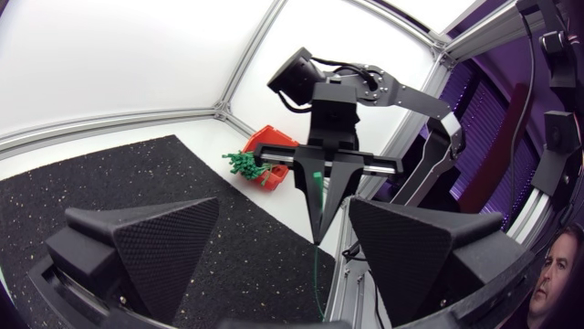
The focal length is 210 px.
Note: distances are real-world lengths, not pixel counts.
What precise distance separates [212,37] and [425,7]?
2.491ft

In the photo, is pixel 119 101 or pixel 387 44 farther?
pixel 387 44

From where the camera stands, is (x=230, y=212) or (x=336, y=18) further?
(x=336, y=18)

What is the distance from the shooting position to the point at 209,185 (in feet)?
1.584

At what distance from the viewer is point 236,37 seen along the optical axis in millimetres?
737

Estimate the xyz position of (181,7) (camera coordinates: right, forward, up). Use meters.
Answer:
(-0.292, 0.437, 0.403)

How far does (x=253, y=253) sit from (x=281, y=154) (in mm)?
252

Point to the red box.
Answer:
(274, 142)

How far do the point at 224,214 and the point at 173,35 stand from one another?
52.5 centimetres

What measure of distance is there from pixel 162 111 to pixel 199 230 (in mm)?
670

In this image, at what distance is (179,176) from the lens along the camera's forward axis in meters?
0.447

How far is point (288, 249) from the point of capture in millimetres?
434

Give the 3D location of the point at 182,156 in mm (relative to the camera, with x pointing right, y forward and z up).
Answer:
(-274, 518, -21)

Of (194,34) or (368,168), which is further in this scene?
(194,34)

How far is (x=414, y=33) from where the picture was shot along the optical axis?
23.55 inches

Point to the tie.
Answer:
(319, 185)

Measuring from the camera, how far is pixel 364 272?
0.421 m

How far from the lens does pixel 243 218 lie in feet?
1.471

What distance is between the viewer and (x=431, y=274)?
0.132 feet
